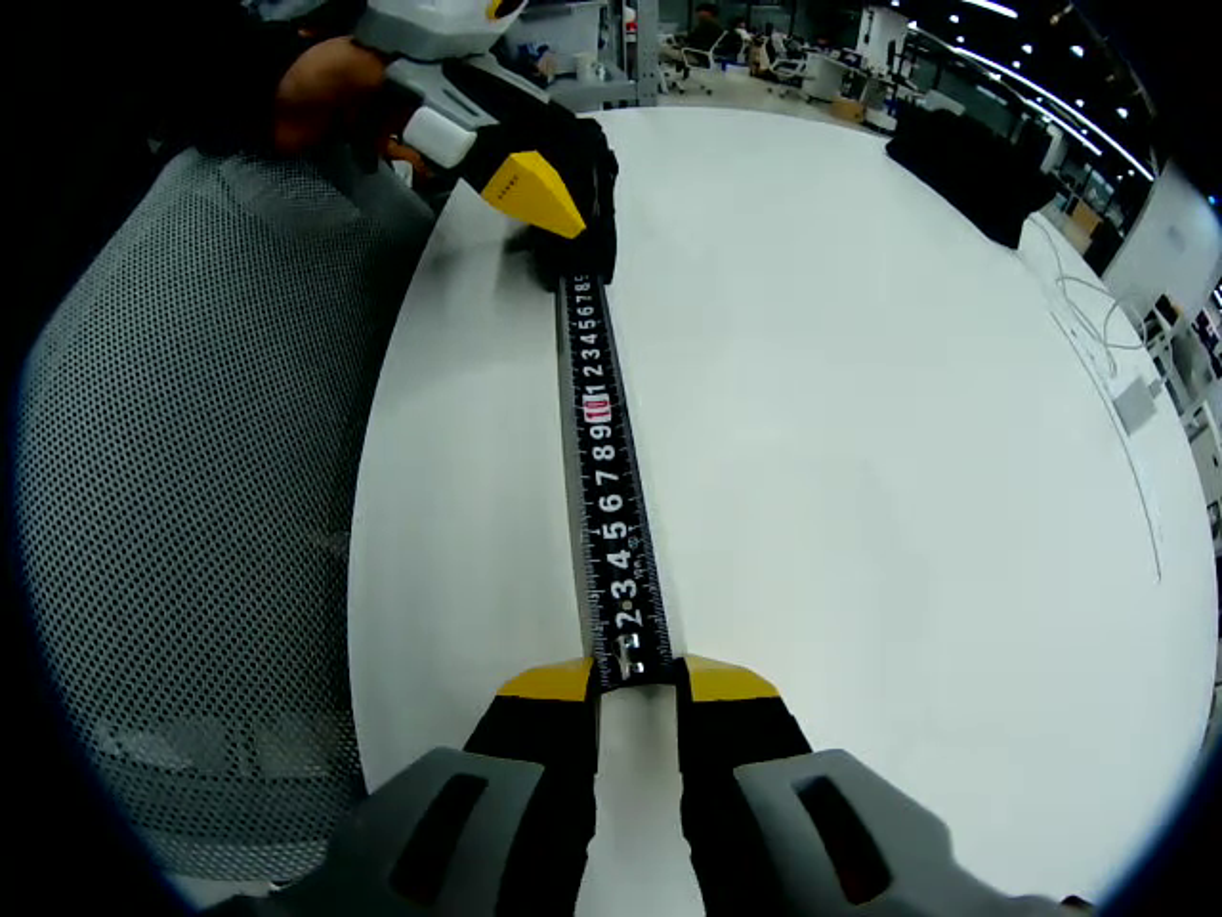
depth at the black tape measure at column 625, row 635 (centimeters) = 11.8
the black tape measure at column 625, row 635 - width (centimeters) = 2.5
